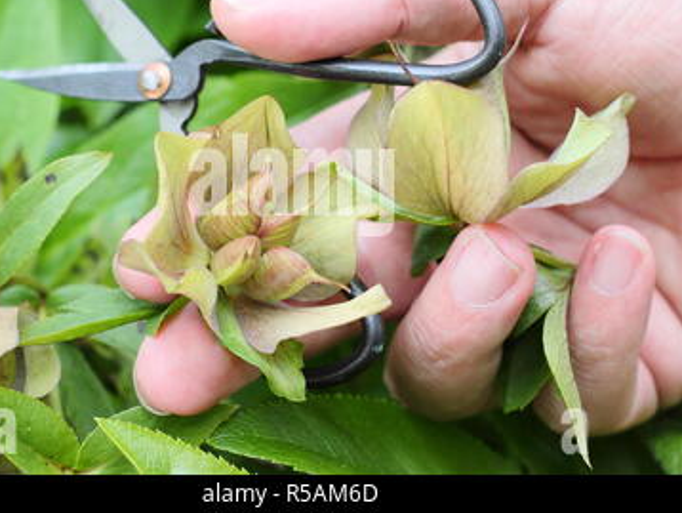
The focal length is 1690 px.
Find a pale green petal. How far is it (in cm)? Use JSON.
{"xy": [301, 317], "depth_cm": 46.1}
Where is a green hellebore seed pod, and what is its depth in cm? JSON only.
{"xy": [280, 275], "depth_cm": 46.1}
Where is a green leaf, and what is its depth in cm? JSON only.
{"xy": [353, 437], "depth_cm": 53.3}
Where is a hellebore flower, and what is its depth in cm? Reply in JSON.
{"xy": [254, 239], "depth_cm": 45.9}
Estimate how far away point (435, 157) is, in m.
0.469
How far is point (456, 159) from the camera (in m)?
0.469
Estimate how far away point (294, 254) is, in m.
0.458
